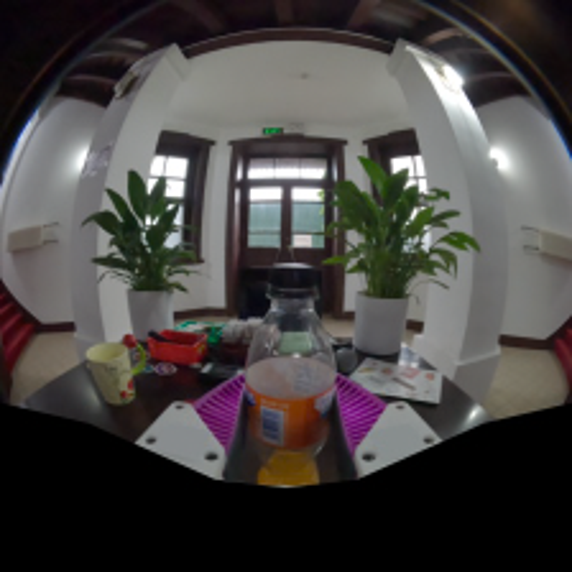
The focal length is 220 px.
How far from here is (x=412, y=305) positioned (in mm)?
3009

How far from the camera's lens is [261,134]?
10.298 ft

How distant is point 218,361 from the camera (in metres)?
0.49

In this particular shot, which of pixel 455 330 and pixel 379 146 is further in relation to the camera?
pixel 379 146

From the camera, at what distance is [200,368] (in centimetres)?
46.9

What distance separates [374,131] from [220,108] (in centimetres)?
249.5

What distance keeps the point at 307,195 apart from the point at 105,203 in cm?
316.3

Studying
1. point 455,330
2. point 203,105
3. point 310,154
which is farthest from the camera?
point 310,154

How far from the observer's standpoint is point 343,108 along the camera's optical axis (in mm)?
2456

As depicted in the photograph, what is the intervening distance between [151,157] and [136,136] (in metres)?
0.26

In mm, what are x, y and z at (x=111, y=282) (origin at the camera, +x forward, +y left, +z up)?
(1065, 1103, 16)

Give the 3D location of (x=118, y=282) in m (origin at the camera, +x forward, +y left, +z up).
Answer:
(1.141, 1.097, 0.017)

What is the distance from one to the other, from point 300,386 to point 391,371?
45.6 cm

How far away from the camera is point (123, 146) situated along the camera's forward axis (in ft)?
3.10

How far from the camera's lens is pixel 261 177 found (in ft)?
11.72

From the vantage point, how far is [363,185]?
10.337ft

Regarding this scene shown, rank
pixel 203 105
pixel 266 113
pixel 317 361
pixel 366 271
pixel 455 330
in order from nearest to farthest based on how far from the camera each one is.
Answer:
1. pixel 317 361
2. pixel 366 271
3. pixel 455 330
4. pixel 203 105
5. pixel 266 113

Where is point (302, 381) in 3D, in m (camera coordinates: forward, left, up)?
(0.101, -0.007, -0.047)

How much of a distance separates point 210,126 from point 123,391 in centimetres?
418.9

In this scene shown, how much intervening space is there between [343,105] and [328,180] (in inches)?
54.98

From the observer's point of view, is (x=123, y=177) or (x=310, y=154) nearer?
(x=123, y=177)

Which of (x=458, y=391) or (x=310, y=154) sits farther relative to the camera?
(x=310, y=154)

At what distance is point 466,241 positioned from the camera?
1.553 feet
